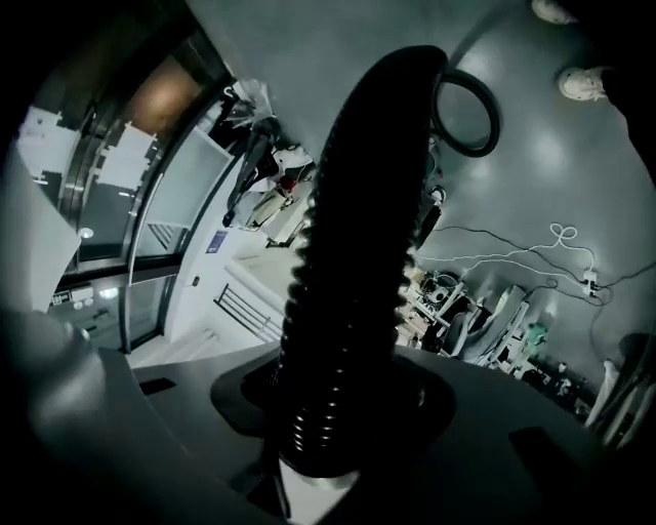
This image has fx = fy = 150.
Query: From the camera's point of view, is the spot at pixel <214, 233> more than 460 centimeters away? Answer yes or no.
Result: No
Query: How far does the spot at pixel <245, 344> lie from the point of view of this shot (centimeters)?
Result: ~356.6 centimeters
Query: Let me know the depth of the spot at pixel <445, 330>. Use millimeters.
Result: ~2094 millimeters
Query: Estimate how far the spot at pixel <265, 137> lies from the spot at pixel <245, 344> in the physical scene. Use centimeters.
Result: ~449.9 centimeters
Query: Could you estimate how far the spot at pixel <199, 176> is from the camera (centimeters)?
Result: ~154.0 centimeters
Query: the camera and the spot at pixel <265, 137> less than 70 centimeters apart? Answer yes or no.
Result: No
